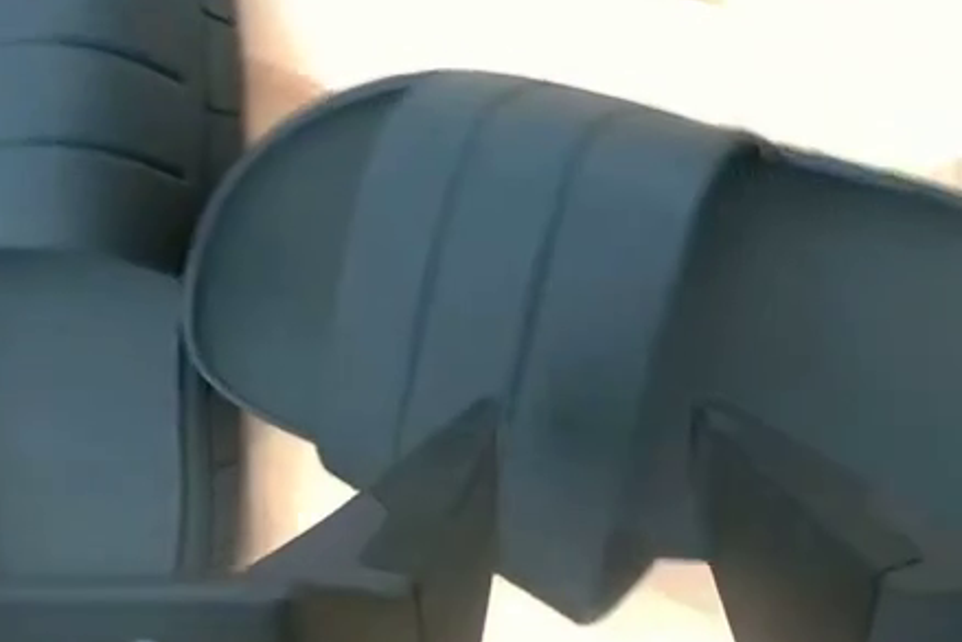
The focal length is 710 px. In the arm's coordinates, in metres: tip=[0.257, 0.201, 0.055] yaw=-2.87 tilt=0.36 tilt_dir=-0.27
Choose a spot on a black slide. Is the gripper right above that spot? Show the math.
Black slide: pixel (566, 338)
Going straight down, the gripper lands at: (617, 401)
Error right in the picture ≈ -0.009 m
Error up in the picture ≈ 0.010 m
Picture right, in the arm's axes = (cos(yaw), sin(yaw)) = (cos(-2.87), sin(-2.87)) = (-0.963, -0.268)
Picture up, in the arm's axes = (-sin(yaw), cos(yaw)) = (0.268, -0.963)
Move = error right * picture right + error up * picture up = -0.009 * (-0.963, -0.268) + 0.010 * (0.268, -0.963) = (0.011, -0.007) m
New position = tip + move = (0.257, 0.201) + (0.011, -0.007) = (0.268, 0.194) m
Length of the move = sqrt(0.011^2 + (-0.007)^2) = 0.013 m
Lined up (within 0.02 m)? 0.013 < 0.02, so yes
